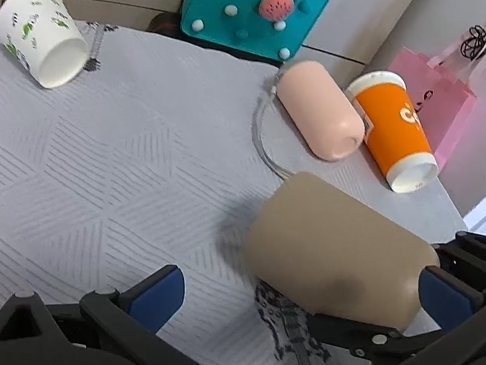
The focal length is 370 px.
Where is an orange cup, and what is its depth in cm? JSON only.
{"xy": [397, 143], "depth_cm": 39.8}
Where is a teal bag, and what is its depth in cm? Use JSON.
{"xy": [245, 1], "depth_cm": 71.6}
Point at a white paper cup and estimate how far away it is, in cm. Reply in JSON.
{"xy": [35, 26], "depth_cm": 22.1}
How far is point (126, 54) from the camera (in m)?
0.34
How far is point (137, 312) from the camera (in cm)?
10.0
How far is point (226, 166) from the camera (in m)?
0.31
